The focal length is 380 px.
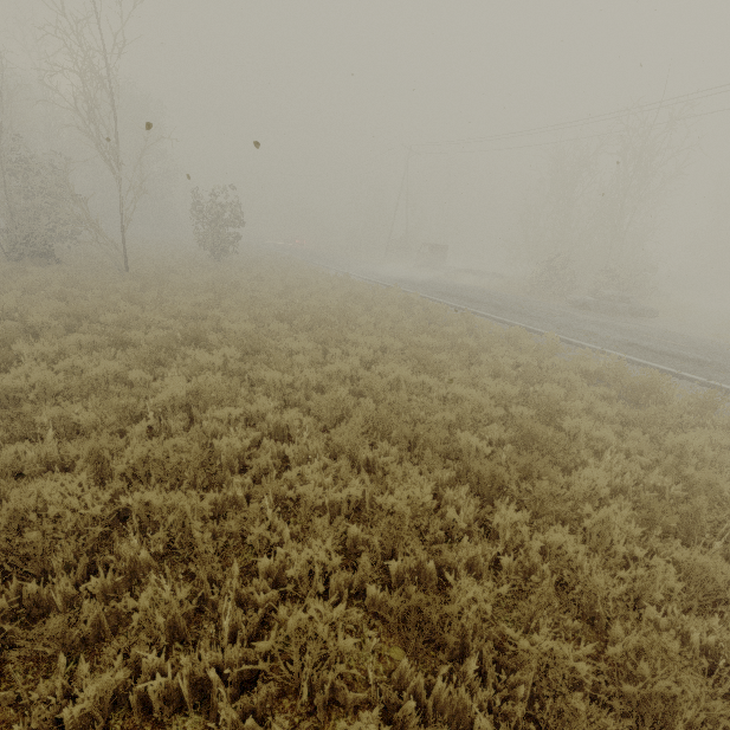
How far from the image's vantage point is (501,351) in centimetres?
1060

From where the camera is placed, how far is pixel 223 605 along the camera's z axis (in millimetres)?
2982

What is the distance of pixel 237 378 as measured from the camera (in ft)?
23.7

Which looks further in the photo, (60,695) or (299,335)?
(299,335)

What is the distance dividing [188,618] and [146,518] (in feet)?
4.10

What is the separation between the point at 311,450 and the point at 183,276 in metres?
16.0

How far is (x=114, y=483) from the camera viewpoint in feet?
13.6

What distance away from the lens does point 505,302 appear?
19647mm

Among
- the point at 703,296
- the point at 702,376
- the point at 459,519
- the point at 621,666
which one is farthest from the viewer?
the point at 703,296

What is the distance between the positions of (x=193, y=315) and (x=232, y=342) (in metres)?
3.65

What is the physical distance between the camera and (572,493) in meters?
4.85

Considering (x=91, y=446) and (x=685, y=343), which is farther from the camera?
(x=685, y=343)

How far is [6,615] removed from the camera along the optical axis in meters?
3.05

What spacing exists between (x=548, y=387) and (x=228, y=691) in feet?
24.7

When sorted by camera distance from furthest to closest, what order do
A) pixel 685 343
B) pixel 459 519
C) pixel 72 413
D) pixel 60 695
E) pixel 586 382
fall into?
pixel 685 343 > pixel 586 382 > pixel 72 413 > pixel 459 519 > pixel 60 695

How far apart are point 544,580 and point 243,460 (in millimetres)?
3844

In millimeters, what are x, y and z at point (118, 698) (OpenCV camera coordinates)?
(-1723, 2329, 2606)

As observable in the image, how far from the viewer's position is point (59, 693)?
2.41 metres

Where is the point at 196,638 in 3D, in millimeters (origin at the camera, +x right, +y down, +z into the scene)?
(-1397, 2264, 3105)

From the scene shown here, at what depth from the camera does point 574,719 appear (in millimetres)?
2476

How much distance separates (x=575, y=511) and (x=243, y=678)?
4120 mm

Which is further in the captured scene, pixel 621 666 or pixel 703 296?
pixel 703 296
